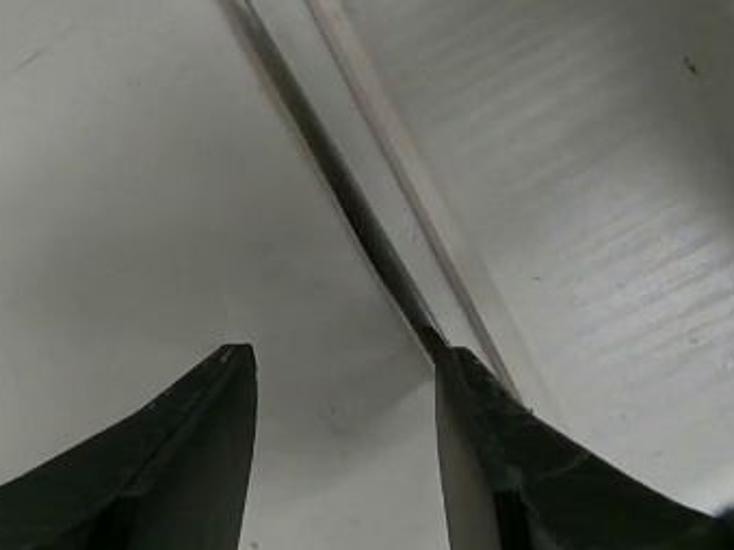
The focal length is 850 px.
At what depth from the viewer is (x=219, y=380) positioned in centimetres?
12.4

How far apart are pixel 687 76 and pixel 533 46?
0.086ft

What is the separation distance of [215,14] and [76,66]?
0.025m

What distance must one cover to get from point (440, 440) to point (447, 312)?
27 millimetres

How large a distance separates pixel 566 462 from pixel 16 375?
0.111 m

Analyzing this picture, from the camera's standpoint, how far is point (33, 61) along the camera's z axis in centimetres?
13.9

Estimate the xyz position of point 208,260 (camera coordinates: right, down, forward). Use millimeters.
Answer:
(-28, -3, 151)

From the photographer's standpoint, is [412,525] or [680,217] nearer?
[680,217]

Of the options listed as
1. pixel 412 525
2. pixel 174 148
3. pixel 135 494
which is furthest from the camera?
pixel 412 525

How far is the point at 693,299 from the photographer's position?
0.502 ft

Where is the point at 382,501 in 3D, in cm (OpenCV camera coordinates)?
(0.3, 4.5, 16.8)

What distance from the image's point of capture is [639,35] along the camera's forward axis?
0.137m

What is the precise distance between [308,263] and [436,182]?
0.027 meters

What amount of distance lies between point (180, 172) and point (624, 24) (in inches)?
3.06

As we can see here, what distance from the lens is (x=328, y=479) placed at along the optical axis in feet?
0.546

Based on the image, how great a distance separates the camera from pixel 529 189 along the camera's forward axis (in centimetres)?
14.6

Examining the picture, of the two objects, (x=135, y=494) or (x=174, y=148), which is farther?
(x=174, y=148)

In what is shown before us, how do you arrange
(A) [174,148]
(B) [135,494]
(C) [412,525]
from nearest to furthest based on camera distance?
(B) [135,494] < (A) [174,148] < (C) [412,525]

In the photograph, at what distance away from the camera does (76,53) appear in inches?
5.46

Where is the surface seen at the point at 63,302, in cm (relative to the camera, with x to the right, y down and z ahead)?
(-5.5, 0.5, 15.4)

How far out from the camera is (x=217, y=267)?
151 millimetres

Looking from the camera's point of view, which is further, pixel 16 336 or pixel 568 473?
pixel 16 336

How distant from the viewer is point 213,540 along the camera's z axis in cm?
11.3
